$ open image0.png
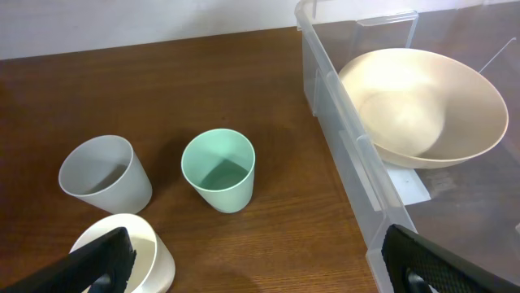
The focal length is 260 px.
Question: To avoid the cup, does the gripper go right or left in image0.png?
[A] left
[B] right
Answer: [B]

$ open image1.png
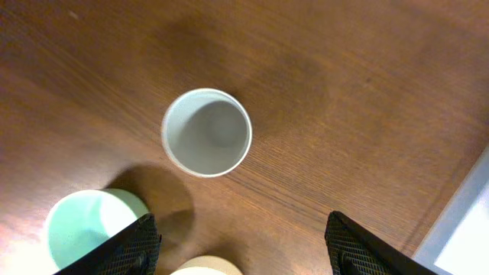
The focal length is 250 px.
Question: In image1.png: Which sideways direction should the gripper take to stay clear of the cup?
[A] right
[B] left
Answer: [A]

